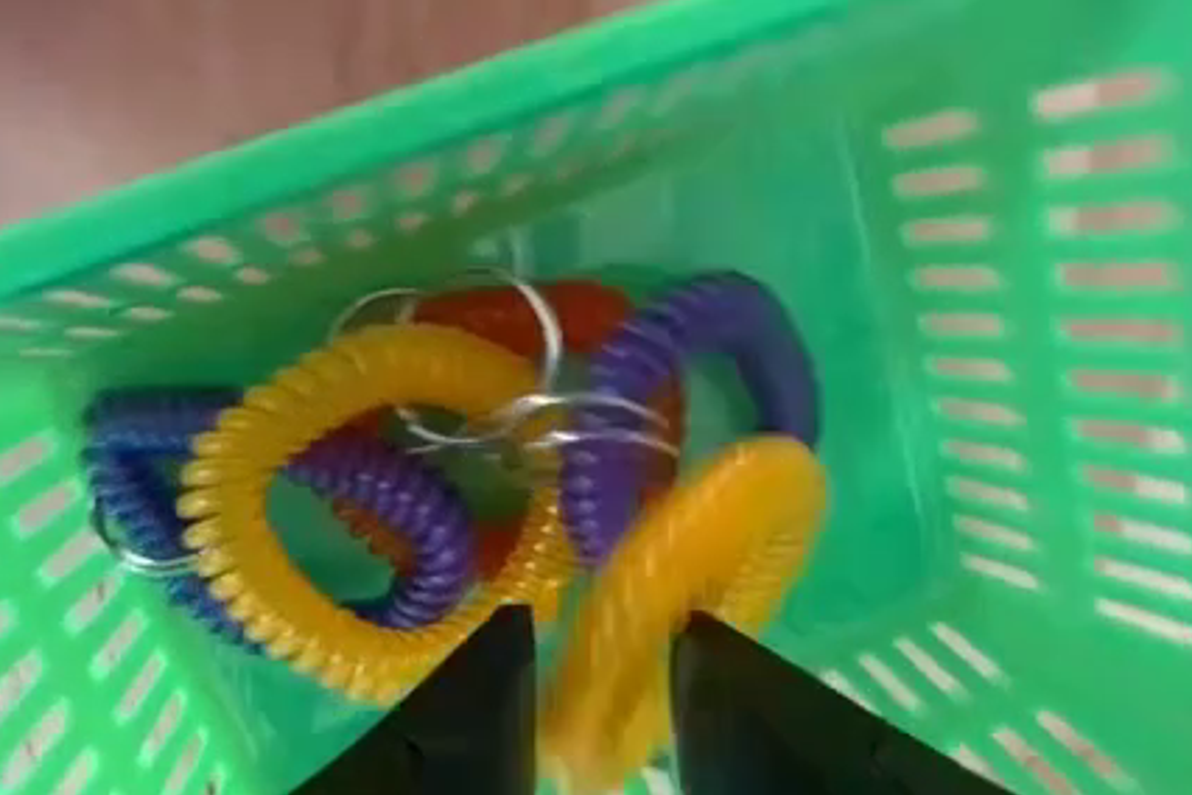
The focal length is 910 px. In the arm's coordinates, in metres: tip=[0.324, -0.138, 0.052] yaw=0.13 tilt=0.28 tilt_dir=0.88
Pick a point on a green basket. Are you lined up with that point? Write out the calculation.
Green basket: pixel (994, 166)
Spot straight below the gripper: (601, 663)
Error right in the image ≈ 0.054 m
Error up in the image ≈ 0.060 m
Image right, in the arm's axes = (cos(yaw), sin(yaw)) = (cos(0.13), sin(0.13)) = (0.992, 0.130)
Image up, in the arm's axes = (-sin(yaw), cos(yaw)) = (-0.130, 0.992)
Move = error right * image right + error up * image up = 0.054 * (0.992, 0.130) + 0.060 * (-0.130, 0.992) = (0.046, 0.067) m
Target = tip + move = (0.324, -0.138) + (0.046, 0.067) = (0.370, -0.071) m
Length of the move = sqrt(0.046^2 + 0.067^2) = 0.081 m
Lined up (within 0.02 m)? 0.081 >= 0.02, so no
